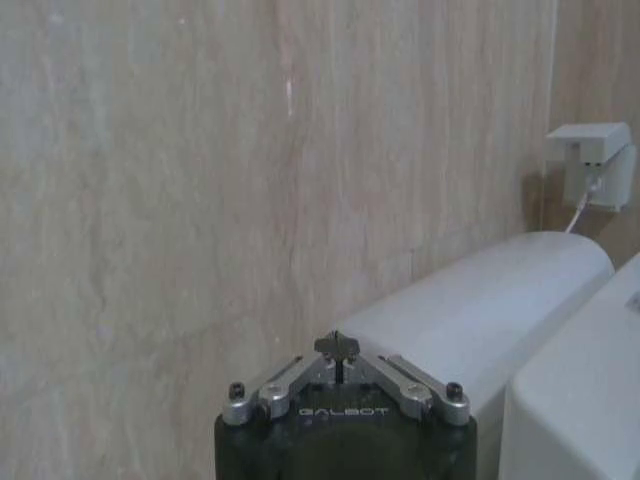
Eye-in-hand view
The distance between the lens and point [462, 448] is 10.9 cm.
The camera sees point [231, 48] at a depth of 29.7 cm.
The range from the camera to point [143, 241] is 26.8 cm.
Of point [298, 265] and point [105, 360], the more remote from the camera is point [298, 265].
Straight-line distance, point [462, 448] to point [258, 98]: 28.3 cm.
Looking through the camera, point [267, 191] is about 33.1 cm away.
